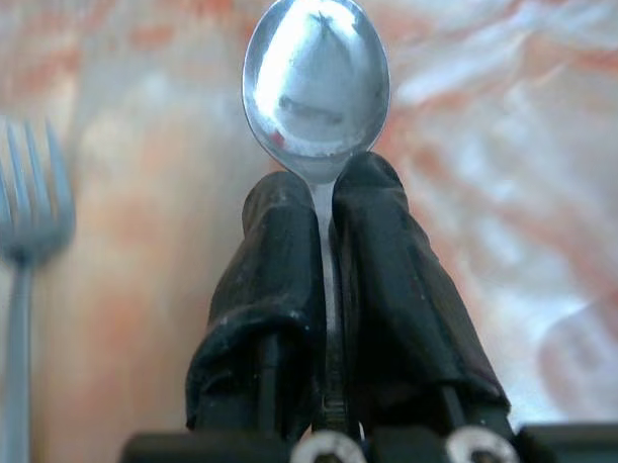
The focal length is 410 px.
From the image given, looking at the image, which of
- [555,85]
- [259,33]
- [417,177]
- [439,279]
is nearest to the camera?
[439,279]

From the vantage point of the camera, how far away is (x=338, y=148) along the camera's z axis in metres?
0.111

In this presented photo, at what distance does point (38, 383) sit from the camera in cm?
10.7

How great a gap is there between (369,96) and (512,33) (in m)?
0.202

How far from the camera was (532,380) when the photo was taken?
115 mm

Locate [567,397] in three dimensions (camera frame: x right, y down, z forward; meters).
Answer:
(0.072, 0.046, 0.112)

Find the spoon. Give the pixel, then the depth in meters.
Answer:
(317, 77), 0.110 meters

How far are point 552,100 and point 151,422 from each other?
9.18 inches

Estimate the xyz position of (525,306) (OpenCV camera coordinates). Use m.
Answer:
(0.069, 0.024, 0.130)

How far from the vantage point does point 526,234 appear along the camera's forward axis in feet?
0.490

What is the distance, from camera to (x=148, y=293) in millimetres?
125

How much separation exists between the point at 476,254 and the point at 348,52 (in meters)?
0.081

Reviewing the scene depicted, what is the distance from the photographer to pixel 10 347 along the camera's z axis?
4.37 inches

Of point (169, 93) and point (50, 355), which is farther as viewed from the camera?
point (169, 93)

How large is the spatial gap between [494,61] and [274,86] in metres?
0.181

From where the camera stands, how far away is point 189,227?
0.141 meters

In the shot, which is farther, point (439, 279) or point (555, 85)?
point (555, 85)

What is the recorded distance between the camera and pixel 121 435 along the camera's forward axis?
3.96 inches
